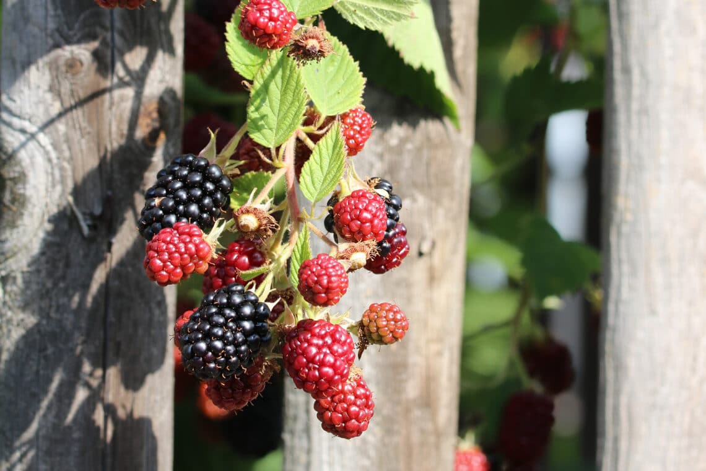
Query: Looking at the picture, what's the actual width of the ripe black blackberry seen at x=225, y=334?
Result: 0.022 metres.
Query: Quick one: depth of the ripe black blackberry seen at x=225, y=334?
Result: 0.229 metres.
